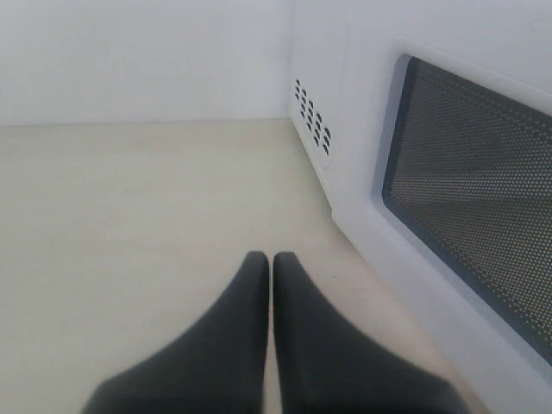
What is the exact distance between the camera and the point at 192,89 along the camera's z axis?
650mm

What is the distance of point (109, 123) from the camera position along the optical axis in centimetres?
66.7

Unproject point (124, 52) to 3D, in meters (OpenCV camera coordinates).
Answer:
(-0.210, -0.191, 0.601)

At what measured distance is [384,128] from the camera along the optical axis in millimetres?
339

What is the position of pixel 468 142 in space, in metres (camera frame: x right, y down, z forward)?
(0.118, -0.027, 0.259)

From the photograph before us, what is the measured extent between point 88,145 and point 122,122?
72 mm

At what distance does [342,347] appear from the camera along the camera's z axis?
0.067 meters

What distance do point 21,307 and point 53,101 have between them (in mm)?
366

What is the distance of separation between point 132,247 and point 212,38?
1.109 ft

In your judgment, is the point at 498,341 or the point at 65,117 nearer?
the point at 498,341

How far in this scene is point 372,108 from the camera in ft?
1.160

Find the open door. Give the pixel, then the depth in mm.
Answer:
(466,172), 265 mm

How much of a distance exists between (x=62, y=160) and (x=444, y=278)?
49.0 centimetres

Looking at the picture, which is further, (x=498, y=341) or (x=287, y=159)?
(x=287, y=159)

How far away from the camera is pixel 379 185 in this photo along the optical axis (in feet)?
1.215

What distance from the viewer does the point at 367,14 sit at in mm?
341

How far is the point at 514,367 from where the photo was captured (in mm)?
255

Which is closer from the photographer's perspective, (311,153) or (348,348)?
(348,348)
